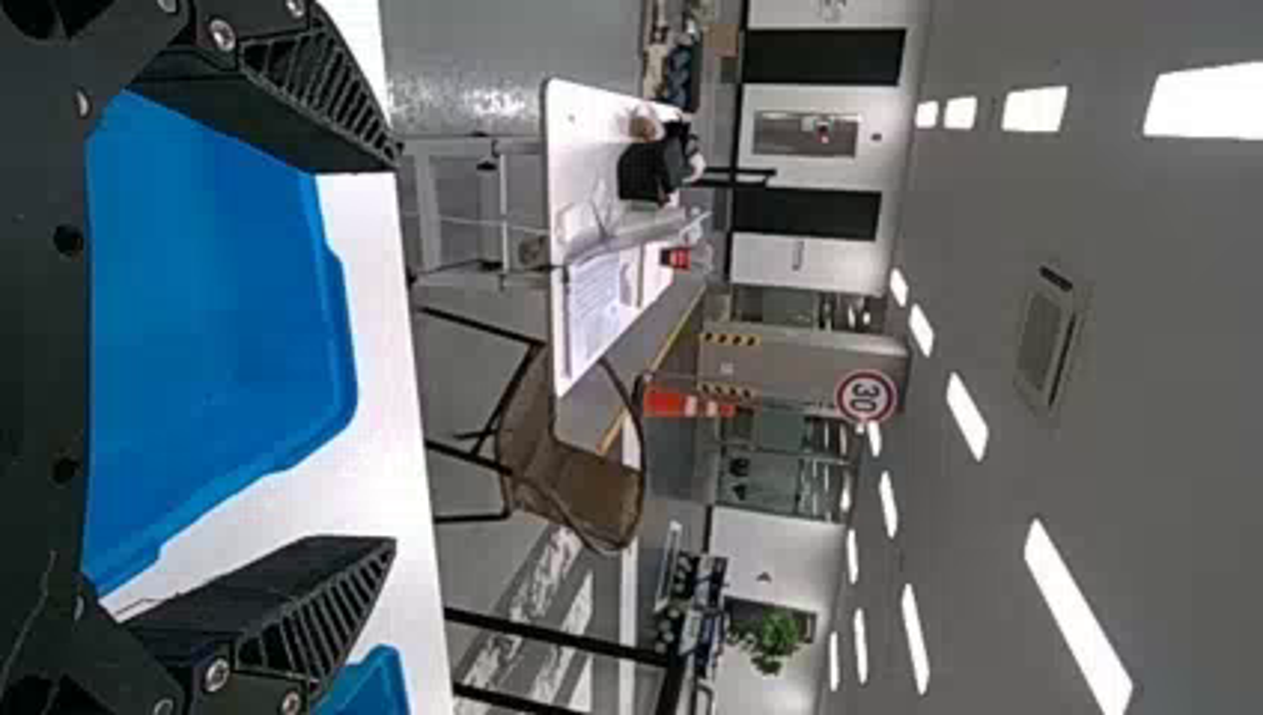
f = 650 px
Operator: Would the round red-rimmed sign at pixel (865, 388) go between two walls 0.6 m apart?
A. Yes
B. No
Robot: A
